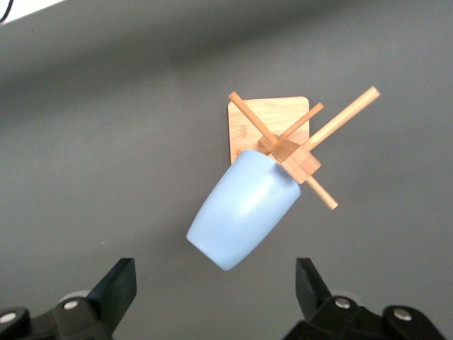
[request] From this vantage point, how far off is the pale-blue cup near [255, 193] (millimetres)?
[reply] 251 millimetres
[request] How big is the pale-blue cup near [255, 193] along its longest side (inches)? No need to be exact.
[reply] 4 inches
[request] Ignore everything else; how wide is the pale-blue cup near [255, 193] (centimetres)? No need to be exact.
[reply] 7 centimetres
